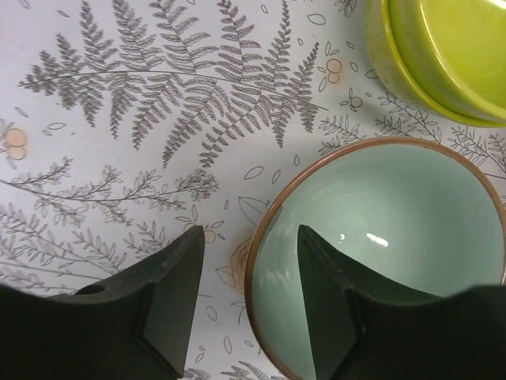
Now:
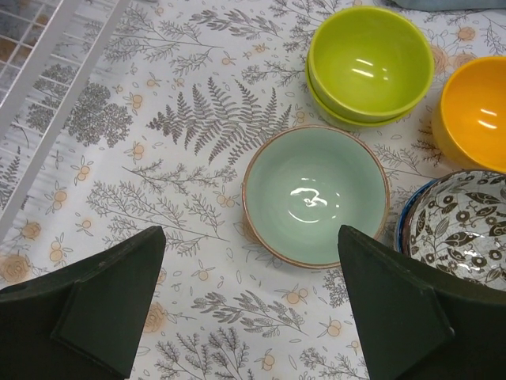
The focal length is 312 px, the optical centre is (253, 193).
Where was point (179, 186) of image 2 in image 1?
[113, 210]
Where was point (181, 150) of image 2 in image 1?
[106, 138]
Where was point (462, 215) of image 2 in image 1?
out of view
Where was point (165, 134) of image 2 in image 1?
[67, 104]
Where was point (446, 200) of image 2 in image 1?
out of view
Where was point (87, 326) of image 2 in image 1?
on the gripper
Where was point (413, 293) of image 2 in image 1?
on the gripper
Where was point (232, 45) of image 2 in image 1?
out of view
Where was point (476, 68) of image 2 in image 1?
out of view
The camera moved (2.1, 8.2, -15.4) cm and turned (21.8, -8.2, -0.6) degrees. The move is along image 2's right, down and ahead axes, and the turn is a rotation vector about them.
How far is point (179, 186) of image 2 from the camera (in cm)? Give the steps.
In image 1: (113, 210)
Lens distortion: small
Corrected for the turn = (113, 210) rotated by (-21.8, 8.2, 0.6) degrees = (153, 332)
Disparity in y = 332 − 186 = 146 px
Pixels from centre = 332 − 193 = 139 px
Depth = (focal length × move down − pixels from centre × move ahead) ÷ disparity = (312 × 8.2 − 139 × (-15.4)) ÷ 146 = (2558.4 − (-2140.6)) ÷ 146 = 4699 ÷ 146 = 32.2 cm
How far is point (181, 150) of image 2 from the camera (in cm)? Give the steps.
In image 1: (106, 138)
Lens distortion: small
Corrected for the turn = (106, 138) rotated by (-21.8, 8.2, 0.6) degrees = (157, 257)
Disparity in y = 257 − 150 = 107 px
Pixels from centre = 257 − 193 = 64 px
Depth = (focal length × move down − pixels from centre × move ahead) ÷ disparity = (312 × 8.2 − 64 × (-15.4)) ÷ 107 = (2558.4 − (-985.6)) ÷ 107 = 3544 ÷ 107 = 33.1 cm
